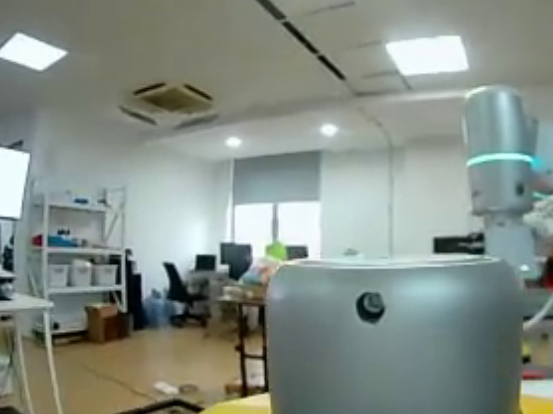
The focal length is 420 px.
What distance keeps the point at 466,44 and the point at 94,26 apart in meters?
2.96

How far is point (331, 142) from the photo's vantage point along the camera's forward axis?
5.52 meters

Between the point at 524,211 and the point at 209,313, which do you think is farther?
the point at 209,313

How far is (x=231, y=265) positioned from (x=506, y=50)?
461.9 centimetres

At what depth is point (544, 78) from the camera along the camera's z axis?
10.588 ft

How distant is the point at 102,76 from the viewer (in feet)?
12.46

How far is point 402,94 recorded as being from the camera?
3.98m

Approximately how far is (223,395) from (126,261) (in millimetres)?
2830

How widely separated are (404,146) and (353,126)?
0.88 m

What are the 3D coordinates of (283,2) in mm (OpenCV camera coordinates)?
(-28, -1367, 2637)

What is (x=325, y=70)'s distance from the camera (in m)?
3.71

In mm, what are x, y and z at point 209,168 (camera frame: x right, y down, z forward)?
(-1077, -604, 6652)

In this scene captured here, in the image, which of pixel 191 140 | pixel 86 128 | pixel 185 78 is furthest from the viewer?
pixel 191 140

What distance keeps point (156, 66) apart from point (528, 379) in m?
3.79

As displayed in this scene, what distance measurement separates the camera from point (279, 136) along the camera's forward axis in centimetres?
535.0

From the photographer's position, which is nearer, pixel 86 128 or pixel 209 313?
pixel 86 128

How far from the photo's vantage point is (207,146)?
5.86 m

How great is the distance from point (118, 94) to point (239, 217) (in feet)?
8.87

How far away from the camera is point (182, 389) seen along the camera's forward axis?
2890 mm

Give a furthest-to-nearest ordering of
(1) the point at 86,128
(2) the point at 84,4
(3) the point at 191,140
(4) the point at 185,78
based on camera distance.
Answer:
(3) the point at 191,140
(1) the point at 86,128
(4) the point at 185,78
(2) the point at 84,4

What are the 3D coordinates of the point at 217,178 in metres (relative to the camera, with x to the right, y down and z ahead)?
(-0.944, -0.449, 6.660)

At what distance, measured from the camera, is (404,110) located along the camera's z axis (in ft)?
14.13

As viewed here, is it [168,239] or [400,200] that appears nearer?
[400,200]
